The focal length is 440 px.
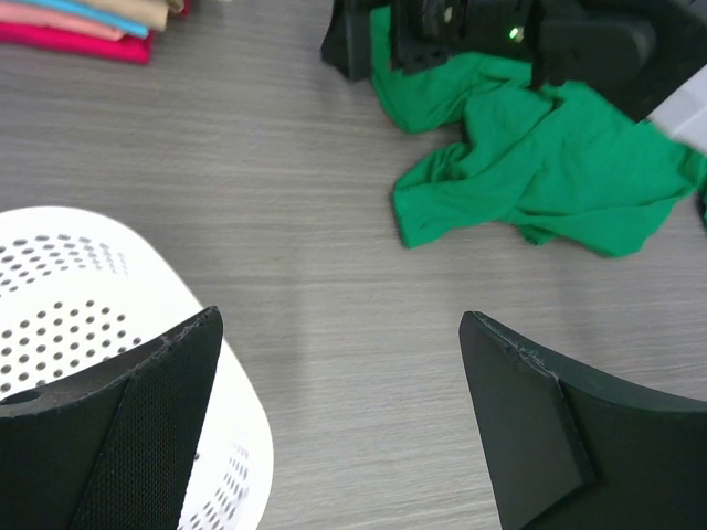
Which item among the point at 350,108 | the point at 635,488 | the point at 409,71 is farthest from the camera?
the point at 350,108

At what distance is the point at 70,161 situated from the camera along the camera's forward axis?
33.9 centimetres

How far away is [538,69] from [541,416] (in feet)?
0.756

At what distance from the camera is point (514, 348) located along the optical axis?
10.6cm

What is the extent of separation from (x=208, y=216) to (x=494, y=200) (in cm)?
25.7

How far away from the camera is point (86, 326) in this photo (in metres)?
0.317

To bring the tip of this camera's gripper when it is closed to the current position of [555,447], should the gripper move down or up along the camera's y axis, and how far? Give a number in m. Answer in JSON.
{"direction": "down", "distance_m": 0.017}

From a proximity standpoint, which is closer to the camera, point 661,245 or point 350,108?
point 350,108

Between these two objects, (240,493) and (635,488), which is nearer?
(635,488)

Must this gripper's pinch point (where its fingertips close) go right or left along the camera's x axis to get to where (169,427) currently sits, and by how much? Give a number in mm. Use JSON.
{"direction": "left", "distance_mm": 41}

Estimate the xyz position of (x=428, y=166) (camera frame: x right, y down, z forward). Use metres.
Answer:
(0.070, -0.097, 0.414)

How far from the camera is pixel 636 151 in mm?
509

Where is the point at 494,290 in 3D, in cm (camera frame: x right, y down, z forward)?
(13.6, 2.3, 42.2)

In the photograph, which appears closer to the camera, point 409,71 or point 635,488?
point 635,488

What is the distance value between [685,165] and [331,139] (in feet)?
1.444

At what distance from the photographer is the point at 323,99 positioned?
0.414 m

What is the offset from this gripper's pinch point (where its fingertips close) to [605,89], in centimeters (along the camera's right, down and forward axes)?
(14.3, -11.7, 8.8)

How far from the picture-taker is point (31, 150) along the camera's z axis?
1.091 feet

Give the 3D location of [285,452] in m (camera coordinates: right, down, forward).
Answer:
(-0.054, 0.145, 0.339)

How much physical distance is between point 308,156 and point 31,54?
0.774 feet

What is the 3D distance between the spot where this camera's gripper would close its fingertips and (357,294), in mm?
233

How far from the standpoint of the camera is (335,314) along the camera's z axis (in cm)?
37.3

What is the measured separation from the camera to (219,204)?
14.37 inches

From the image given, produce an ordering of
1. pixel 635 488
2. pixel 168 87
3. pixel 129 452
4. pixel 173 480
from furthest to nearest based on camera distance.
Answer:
1. pixel 168 87
2. pixel 173 480
3. pixel 129 452
4. pixel 635 488

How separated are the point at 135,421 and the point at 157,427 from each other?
0.011 meters

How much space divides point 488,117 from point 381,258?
0.184 meters

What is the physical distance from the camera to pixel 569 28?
22.1 cm
